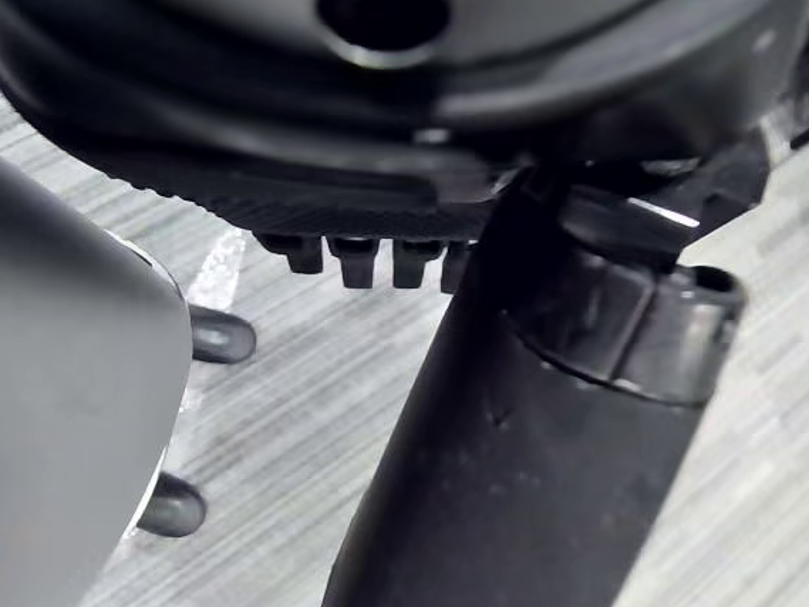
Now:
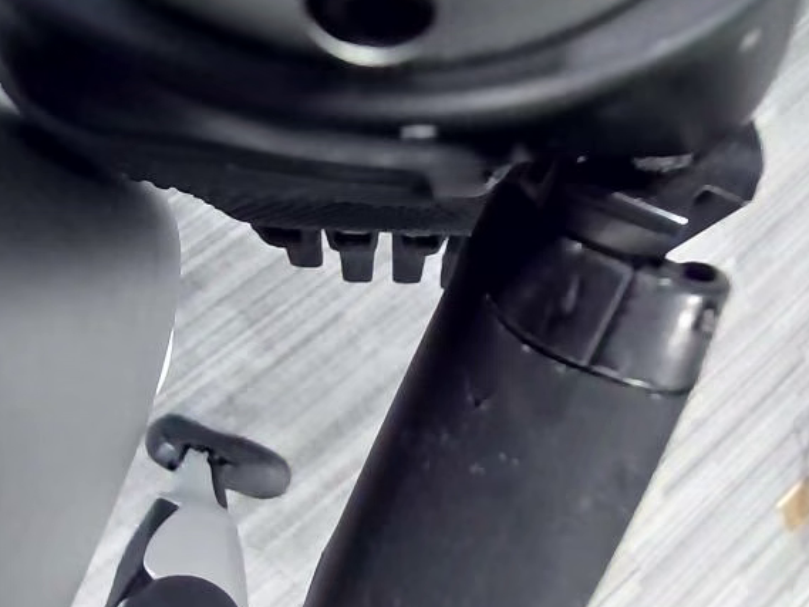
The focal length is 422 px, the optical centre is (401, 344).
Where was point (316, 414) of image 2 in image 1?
hidden
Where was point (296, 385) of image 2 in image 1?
[346, 512]
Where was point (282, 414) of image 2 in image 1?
[330, 541]
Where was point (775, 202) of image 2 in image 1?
[804, 343]
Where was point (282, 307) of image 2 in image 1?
[340, 435]
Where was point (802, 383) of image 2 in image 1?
out of view
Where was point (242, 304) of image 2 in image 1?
[305, 432]
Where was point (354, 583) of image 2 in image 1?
on the gripper
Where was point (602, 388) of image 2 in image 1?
moved
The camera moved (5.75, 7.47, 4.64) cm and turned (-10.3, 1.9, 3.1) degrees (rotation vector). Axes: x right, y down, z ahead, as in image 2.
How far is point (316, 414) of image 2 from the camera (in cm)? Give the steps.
Match in image 1: hidden, so can't triangulate
Depth ≈ 61.1 cm
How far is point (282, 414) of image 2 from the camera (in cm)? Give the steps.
Match in image 1: (330, 541)
Lens distortion: small
Corrected for the turn = (330, 541) rotated by (10.3, -1.9, -3.1) degrees = (329, 459)
Shift in x = 329 - 282 = 47 px
Pixels from centre = 329 - 401 = -72 px
Depth = (focal length × move right - pixels from centre × move ahead) / shift = (422 × 5.75 - (-72) × 4.64) / 47 = (2426.5 - (-334.08)) / 47 = 2760.58 / 47 = 58.7 cm
